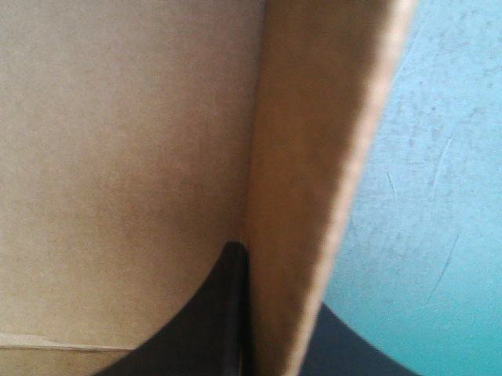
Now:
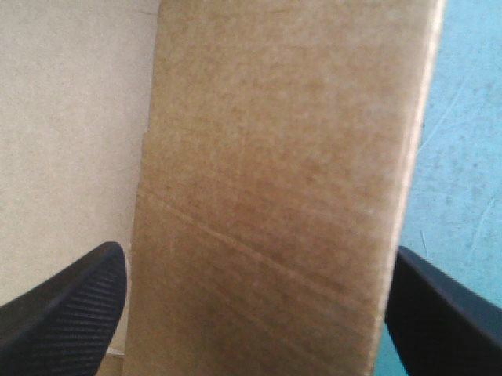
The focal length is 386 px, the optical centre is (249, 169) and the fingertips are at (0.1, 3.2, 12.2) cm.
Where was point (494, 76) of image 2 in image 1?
[446, 25]
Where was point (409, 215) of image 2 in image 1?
[377, 158]
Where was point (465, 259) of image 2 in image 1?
[428, 196]
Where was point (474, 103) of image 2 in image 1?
[429, 50]
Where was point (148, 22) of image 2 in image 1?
out of view
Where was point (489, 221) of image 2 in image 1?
[448, 159]
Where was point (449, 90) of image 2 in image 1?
[407, 40]
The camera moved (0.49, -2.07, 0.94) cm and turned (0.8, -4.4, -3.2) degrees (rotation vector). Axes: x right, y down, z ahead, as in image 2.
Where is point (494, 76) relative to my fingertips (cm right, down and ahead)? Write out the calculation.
In image 1: (446, 25)
Lens distortion: small
Without the rotation = (446, 25) rotated by (-0.8, 4.4, 3.2) degrees = (492, 37)
Disparity in y = 37 − 76 = -39 px
Pixels from centre = 37 − 169 = -132 px
Depth = (focal length × move down − pixels from centre × move ahead) ÷ disparity = (386 × (-2.07) − (-132) × 0.94) ÷ (-39) = (-799.02 − (-124.08)) ÷ (-39) = -674.94 ÷ (-39) = 17.3 cm
Right of the camera ≈ 10.8 cm
Down from the camera ≈ -4.1 cm
Offset = (right, down, depth) − fingertips = (10.8, -4.1, 17.3) − (0.1, 3.2, 12.2) = (10.7, -7.3, 5.1) cm
Between the fingers? no
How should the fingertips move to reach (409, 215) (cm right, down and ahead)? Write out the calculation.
In image 1: (377, 158)
Lens distortion: small
Without the rotation = (377, 158) rotated by (-0.8, 4.4, 3.2) degrees = (411, 171)
Disparity in y = 171 − 215 = -44 px
Pixels from centre = 171 − 169 = 2 px
Depth = (focal length × move down − pixels from centre × move ahead) ÷ disparity = (386 × (-2.07) − 2 × 0.94) ÷ (-44) = (-799.02 − 1.88) ÷ (-44) = -800.9 ÷ (-44) = 18.2 cm
Right of the camera = (x − centre x) × depth ÷ focal length = (409 − 249) × 18.2 ÷ 386 = 7.5 cm
Down from the camera = (y − centre y) × depth ÷ focal length = (215 − 169) × 18.2 ÷ 386 = 2.2 cm
Offset = (right, down, depth) − fingertips = (7.5, 2.2, 18.2) − (0.1, 3.2, 12.2) = (7.4, -1.0, 6.0) cm
Between the fingers? no
